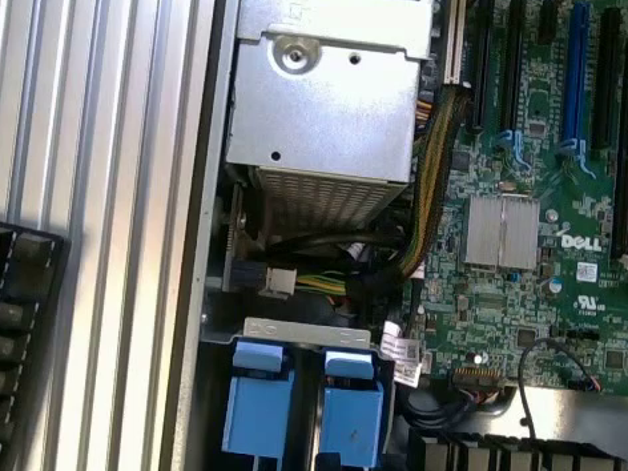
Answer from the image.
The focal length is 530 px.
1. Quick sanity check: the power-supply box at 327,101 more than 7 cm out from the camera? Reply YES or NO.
YES
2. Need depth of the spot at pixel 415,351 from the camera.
I'd say 24.7 cm.
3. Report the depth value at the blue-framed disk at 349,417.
17.6 cm or so.
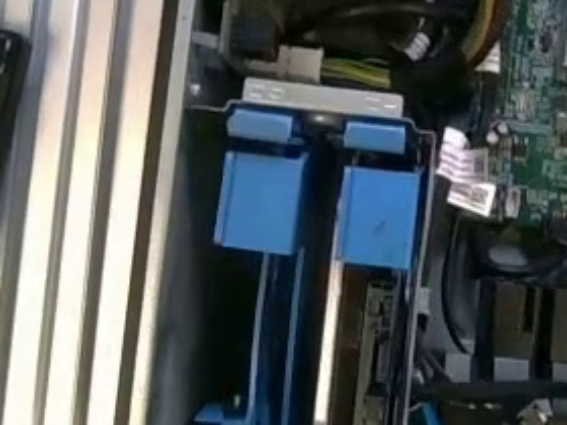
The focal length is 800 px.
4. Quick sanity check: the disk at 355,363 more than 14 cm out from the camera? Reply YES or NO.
YES
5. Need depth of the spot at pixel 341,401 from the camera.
I'd say 22.2 cm.
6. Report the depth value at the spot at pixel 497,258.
34.5 cm or so.
